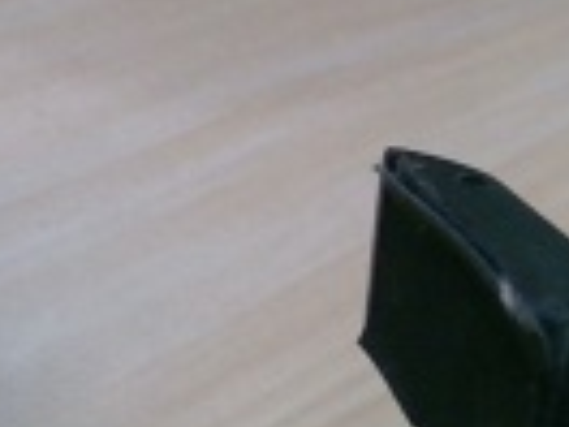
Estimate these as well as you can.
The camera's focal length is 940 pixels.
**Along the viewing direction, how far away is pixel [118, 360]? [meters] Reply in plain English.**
Seen from the camera, pixel [118, 360] lies at a depth of 0.163 m.

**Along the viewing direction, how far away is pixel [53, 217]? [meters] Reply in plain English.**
Seen from the camera, pixel [53, 217] lies at a depth of 0.169 m.

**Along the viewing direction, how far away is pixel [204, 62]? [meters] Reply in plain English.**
Seen from the camera, pixel [204, 62] lies at a depth of 0.207 m.

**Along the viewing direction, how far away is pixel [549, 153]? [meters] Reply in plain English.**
Seen from the camera, pixel [549, 153] lies at a depth of 0.251 m.

